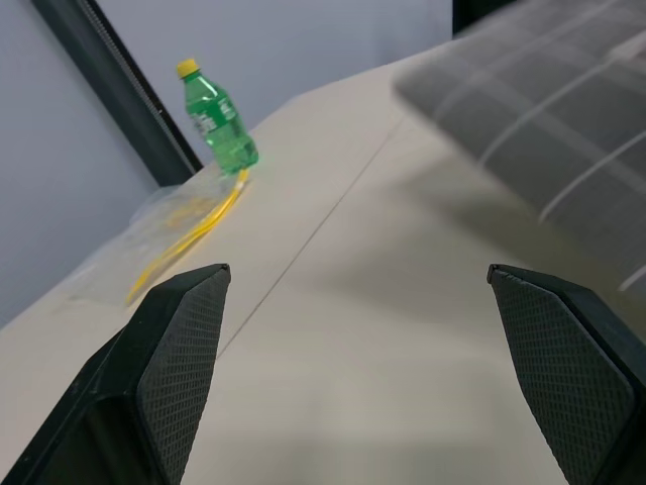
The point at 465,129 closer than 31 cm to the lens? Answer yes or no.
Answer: Yes.
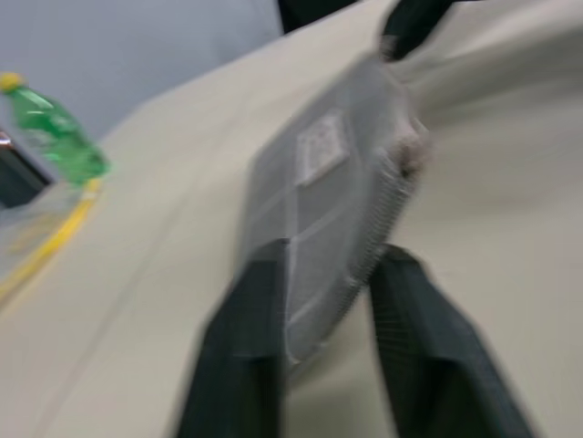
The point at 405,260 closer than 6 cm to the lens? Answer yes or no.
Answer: No.
